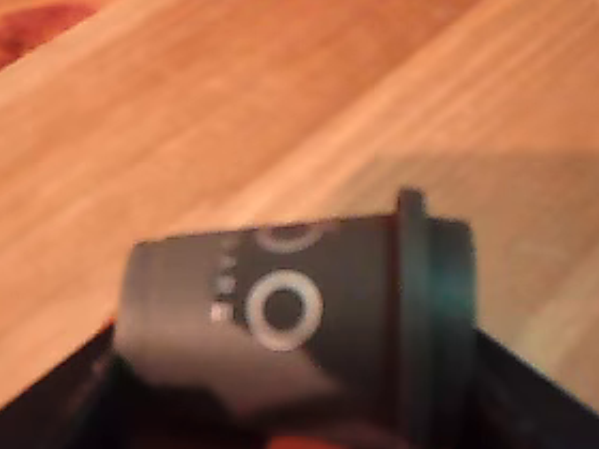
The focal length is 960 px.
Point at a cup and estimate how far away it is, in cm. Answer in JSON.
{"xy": [326, 330], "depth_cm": 10.3}
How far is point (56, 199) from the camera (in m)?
0.155
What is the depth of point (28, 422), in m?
0.098
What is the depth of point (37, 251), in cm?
14.9
